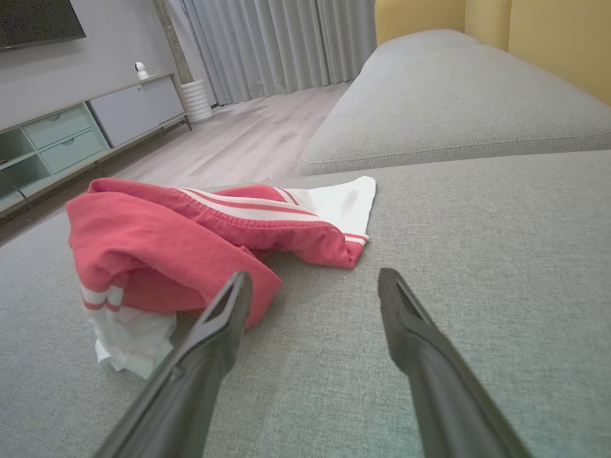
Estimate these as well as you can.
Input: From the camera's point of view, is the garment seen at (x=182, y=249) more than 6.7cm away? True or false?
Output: True.
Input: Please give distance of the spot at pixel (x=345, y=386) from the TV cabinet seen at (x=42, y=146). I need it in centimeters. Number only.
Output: 224.4
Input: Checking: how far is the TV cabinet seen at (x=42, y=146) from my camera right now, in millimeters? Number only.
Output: 1753
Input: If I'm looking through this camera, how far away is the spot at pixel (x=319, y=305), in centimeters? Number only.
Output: 19.2
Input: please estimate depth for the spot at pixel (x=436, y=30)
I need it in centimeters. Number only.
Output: 203.4
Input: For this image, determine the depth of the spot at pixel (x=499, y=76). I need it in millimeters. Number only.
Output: 692
